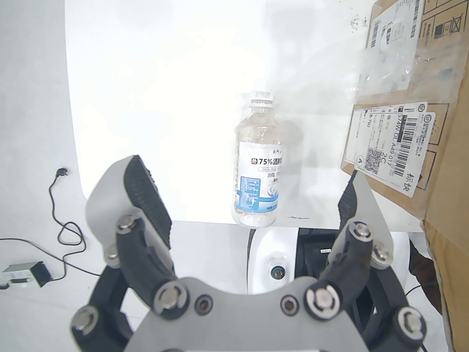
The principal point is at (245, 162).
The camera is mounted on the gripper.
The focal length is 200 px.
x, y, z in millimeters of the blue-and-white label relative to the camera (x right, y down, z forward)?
(13, 9, 248)
